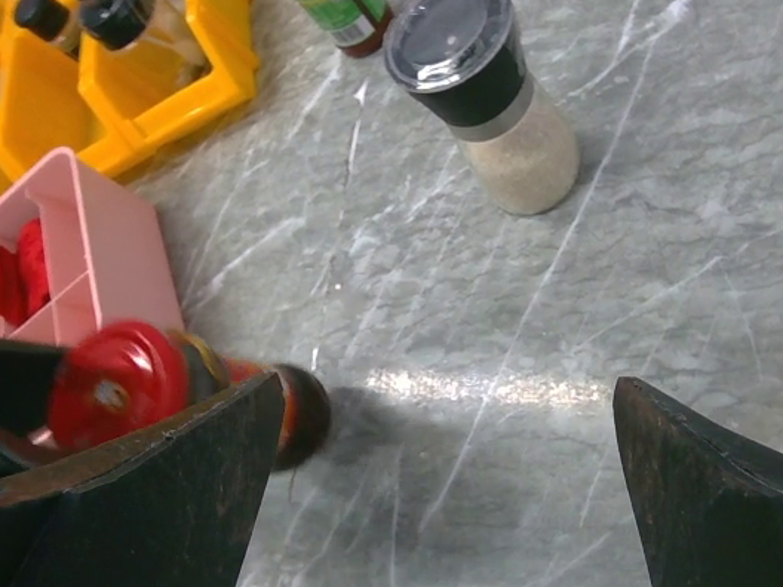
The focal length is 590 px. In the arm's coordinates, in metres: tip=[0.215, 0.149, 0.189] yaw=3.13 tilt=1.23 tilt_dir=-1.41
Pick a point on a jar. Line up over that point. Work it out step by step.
Jar: pixel (451, 43)
Spot straight below the gripper: (608, 451)
Gap right in the picture ≈ -0.025 m
Gap up in the picture ≈ 0.163 m
Picture right, in the arm's axes = (cos(yaw), sin(yaw)) = (cos(3.13), sin(3.13)) = (-1.000, 0.012)
Picture up, in the arm's axes = (-sin(yaw), cos(yaw)) = (-0.012, -1.000)
Move = gap right × picture right + gap up × picture up = -0.025 × (-1.000, 0.012) + 0.163 × (-0.012, -1.000) = (0.023, -0.163) m
Target = tip + move = (0.215, 0.149) + (0.023, -0.163) = (0.238, -0.014) m
Distance to move = √(0.023² + (-0.163)²) = 0.165 m
Already lined up (within 0.02 m)? 0.165 ≥ 0.02, so no
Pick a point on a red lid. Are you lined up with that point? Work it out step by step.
Red lid: pixel (122, 381)
Spot straight below the gripper: (608, 451)
Gap right in the picture ≈ -0.156 m
Gap up in the picture ≈ 0.019 m
Picture right, in the arm's axes = (cos(yaw), sin(yaw)) = (cos(3.13), sin(3.13)) = (-1.000, 0.012)
Picture up, in the arm's axes = (-sin(yaw), cos(yaw)) = (-0.012, -1.000)
Move = gap right × picture right + gap up × picture up = -0.156 × (-1.000, 0.012) + 0.019 × (-0.012, -1.000) = (0.156, -0.021) m
Target = tip + move = (0.215, 0.149) + (0.156, -0.021) = (0.371, 0.128) m
Distance to move = √(0.156² + (-0.021)²) = 0.157 m
Lined up (within 0.02 m)? 0.157 ≥ 0.02, so no
